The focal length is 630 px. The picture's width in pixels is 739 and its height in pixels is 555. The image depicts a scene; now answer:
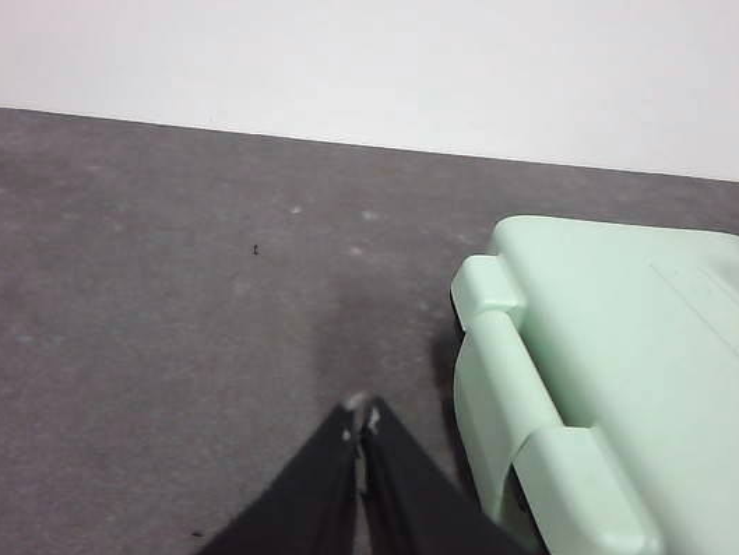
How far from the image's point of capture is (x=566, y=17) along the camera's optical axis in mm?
662

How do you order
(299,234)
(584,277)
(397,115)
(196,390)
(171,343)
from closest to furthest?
(584,277)
(196,390)
(171,343)
(299,234)
(397,115)

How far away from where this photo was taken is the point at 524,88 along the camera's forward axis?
69.8 cm

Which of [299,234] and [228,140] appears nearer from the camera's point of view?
[299,234]

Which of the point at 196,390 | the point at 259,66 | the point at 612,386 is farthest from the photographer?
the point at 259,66

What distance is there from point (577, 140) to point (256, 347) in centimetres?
52.1

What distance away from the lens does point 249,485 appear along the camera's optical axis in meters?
0.28

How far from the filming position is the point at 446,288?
0.45m

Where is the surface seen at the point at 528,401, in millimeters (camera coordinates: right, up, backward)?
(58, -46, -235)

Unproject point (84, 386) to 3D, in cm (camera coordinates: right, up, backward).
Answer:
(-14.1, -5.4, -31.5)

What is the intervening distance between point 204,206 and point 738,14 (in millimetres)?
593

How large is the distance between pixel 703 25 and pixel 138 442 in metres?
0.69

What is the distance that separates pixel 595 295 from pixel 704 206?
47.6 centimetres

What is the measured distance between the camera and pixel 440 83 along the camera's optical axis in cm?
68.6

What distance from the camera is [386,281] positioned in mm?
449

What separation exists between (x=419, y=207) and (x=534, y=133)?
0.23 m

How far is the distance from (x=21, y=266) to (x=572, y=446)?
1.142 feet

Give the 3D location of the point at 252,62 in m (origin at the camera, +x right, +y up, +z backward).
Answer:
(-0.122, 0.224, -0.656)

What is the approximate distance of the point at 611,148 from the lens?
74.5 cm

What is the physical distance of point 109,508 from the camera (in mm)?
257

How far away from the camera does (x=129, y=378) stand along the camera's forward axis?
1.064 ft

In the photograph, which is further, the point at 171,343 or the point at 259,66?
the point at 259,66
